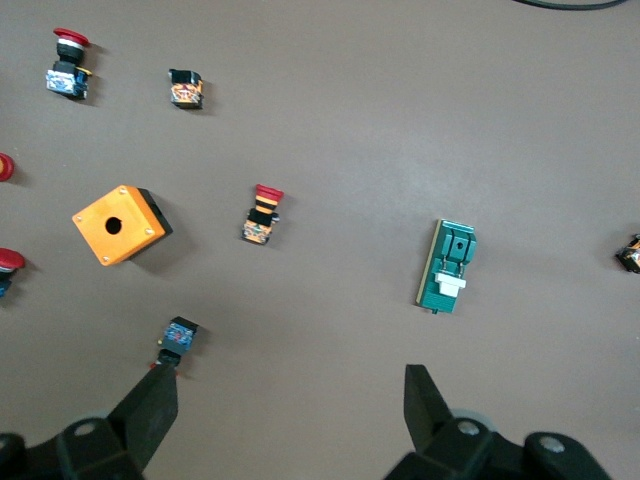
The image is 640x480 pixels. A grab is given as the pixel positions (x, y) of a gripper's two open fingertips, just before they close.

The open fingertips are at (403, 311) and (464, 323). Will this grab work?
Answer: No

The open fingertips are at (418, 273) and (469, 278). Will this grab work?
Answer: Yes

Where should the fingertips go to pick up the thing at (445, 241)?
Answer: [[422, 263], [469, 274]]

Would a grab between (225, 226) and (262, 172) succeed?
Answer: No

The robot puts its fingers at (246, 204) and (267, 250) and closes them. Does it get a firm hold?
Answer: Yes

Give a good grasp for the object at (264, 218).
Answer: [[245, 208], [287, 222]]

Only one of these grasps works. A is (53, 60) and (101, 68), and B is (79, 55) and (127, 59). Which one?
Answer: A

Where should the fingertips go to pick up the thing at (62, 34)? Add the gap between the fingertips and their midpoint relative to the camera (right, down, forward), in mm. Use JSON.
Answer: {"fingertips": [[51, 56], [101, 80]], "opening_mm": 72, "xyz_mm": [-328, -234, 513]}

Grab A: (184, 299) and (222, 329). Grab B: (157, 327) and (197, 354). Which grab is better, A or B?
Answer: B

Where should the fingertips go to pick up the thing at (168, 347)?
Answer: [[158, 329], [198, 348]]

